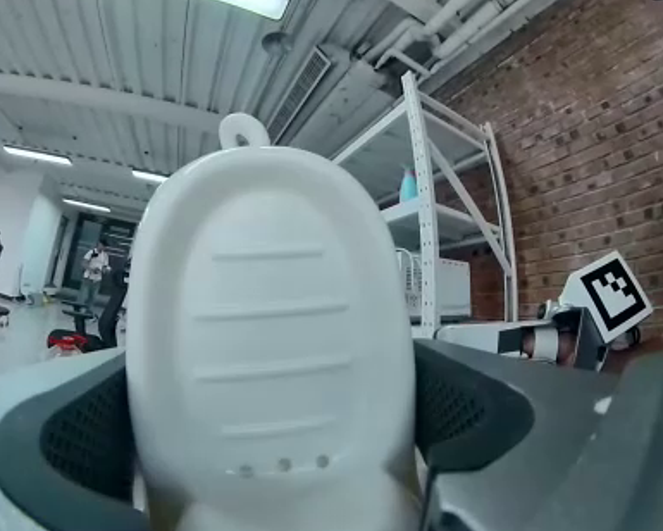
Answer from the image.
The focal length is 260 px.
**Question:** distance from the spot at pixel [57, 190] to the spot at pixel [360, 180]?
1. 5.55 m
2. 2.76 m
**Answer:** 1

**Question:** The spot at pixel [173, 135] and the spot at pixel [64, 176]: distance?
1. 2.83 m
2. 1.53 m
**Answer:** 1

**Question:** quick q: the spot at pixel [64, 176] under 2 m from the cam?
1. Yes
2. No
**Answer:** 2

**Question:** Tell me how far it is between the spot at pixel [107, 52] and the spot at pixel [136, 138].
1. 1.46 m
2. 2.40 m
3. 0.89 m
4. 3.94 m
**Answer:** 1

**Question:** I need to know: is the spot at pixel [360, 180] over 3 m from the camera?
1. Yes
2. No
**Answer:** 2

